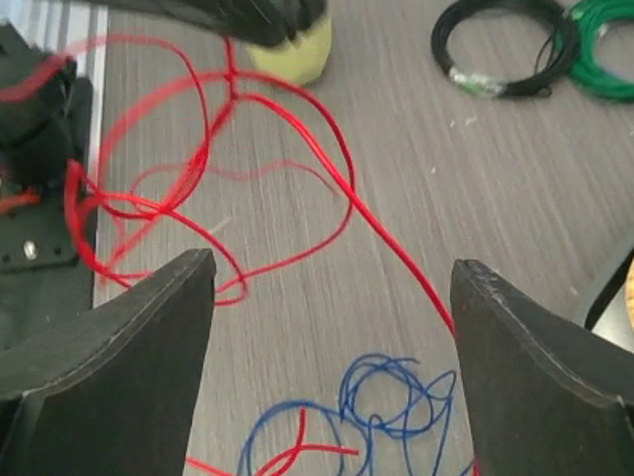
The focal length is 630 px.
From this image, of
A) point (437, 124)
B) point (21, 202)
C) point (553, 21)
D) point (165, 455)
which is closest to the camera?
point (165, 455)

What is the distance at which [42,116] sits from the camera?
1.473 ft

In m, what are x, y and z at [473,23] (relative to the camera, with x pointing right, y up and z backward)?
(0.158, 0.217, -0.616)

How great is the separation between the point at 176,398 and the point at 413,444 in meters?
0.34

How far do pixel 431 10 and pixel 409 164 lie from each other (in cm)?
19.6

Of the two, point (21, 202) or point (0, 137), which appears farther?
point (21, 202)

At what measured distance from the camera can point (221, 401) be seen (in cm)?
44.9

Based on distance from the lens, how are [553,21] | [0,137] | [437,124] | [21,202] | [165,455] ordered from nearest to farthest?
1. [165,455]
2. [0,137]
3. [21,202]
4. [437,124]
5. [553,21]

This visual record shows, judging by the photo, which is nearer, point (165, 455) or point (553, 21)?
point (165, 455)

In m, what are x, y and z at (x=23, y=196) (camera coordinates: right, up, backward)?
(-0.241, 0.035, -0.522)

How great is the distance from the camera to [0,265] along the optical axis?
49.8 centimetres

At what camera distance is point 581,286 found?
0.48m

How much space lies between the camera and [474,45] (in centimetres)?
60.1

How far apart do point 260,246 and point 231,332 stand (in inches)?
2.91

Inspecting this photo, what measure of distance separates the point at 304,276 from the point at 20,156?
0.767 feet

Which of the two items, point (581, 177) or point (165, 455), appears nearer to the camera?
point (165, 455)

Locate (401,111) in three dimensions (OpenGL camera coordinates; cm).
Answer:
(7.7, 11.6, -56.5)

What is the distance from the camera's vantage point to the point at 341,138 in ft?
1.81

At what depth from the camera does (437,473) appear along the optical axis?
0.42m

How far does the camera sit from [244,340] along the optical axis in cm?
46.9

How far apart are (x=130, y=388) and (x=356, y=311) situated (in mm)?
387

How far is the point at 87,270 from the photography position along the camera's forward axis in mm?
500
